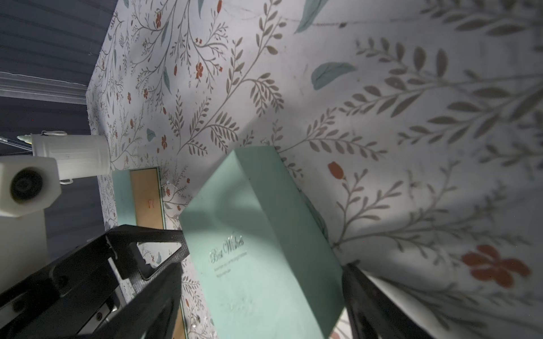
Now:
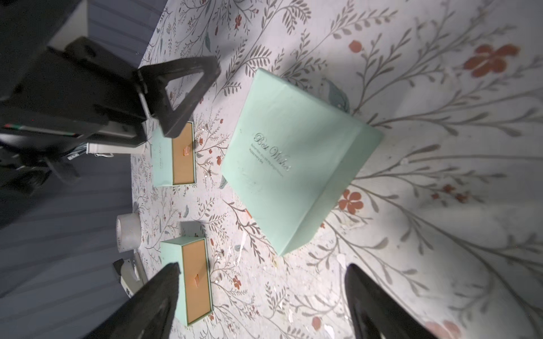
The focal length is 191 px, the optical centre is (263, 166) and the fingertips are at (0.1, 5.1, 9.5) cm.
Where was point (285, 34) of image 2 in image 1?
[254, 113]
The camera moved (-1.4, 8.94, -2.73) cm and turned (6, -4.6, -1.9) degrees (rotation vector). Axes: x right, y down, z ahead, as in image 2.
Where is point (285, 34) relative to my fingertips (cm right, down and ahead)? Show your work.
Match in image 1: (254, 113)
Lens distortion: small
With the camera's turn undone = (254, 113) rotated by (-6, 4.6, 1.9) degrees = (271, 134)
Disparity in y = 134 - 34 = 100 px
Pixels from centre = 134 - 166 = -32 px
Depth = (focal length * move down - pixels from centre * move ahead) / disparity = (191 * 8.94 - (-32) * (-2.73)) / 100 = (1707.54 - 87.36) / 100 = 1620.18 / 100 = 16.2 cm
Right of the camera ~ 1.9 cm
Down from the camera ~ -10.5 cm
From the fingertips = (right, down, depth) - fingertips = (1.9, -10.5, 16.2) - (0.1, 5.1, 9.5) = (1.8, -15.6, 6.7) cm
Between the fingers? no
